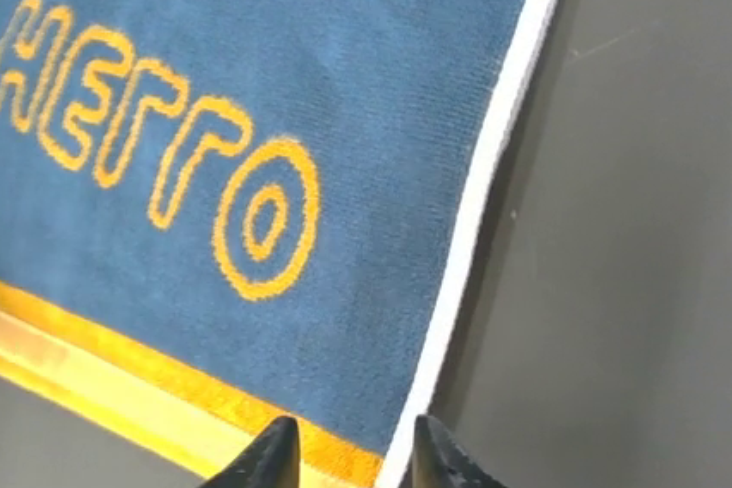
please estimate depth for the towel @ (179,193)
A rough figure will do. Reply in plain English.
0.22 m.
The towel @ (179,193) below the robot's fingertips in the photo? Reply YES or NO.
NO.
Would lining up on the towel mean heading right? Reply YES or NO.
NO
